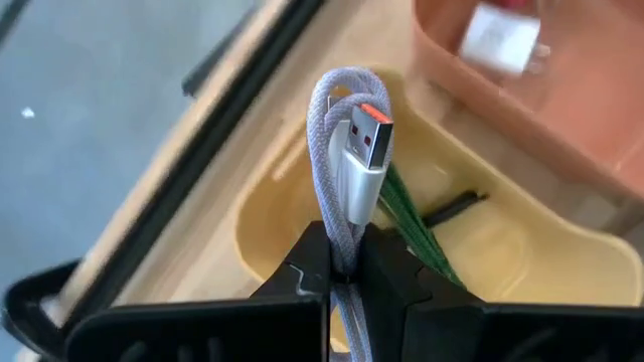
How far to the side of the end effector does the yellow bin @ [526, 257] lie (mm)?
Right by 142 millimetres.
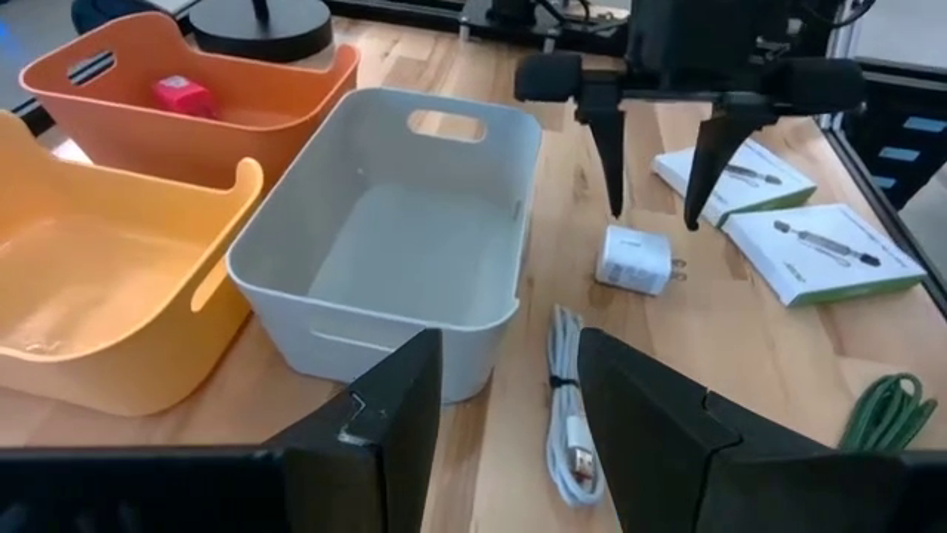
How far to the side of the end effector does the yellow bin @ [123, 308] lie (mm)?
Left by 226 millimetres.
